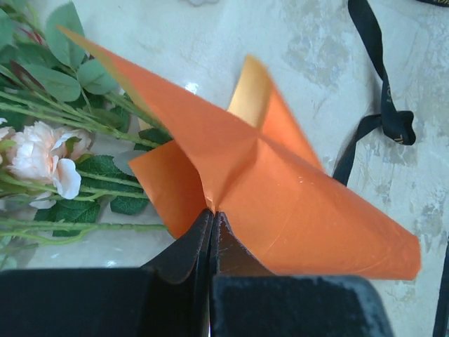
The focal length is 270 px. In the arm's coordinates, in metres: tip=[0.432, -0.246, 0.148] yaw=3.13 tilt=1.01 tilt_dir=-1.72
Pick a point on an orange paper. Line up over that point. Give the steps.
Orange paper: pixel (245, 163)
Where the gripper would land: (191, 214)
Error right in the picture ≈ 0.025 m
Error up in the picture ≈ 0.034 m
Picture right, in the arm's axes = (cos(yaw), sin(yaw)) = (cos(3.13), sin(3.13)) = (-1.000, 0.012)
Picture up, in the arm's axes = (-sin(yaw), cos(yaw)) = (-0.012, -1.000)
Move = error right × picture right + error up × picture up = 0.025 × (-1.000, 0.012) + 0.034 × (-0.012, -1.000) = (-0.025, -0.034) m
Goal = tip + move = (0.432, -0.246) + (-0.025, -0.034) = (0.407, -0.280) m
Length of the move = √((-0.025)² + (-0.034)²) = 0.042 m
Lined up before moving (within 0.02 m)? 0.042 ≥ 0.02, so no
